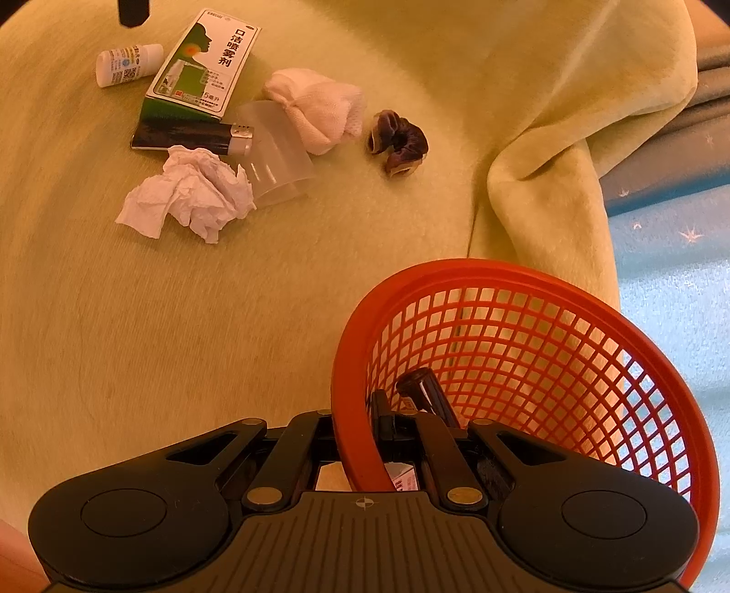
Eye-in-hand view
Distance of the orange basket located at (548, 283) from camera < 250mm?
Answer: yes
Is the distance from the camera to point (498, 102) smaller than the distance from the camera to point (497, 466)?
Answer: no
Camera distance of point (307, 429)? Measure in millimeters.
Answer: 86mm
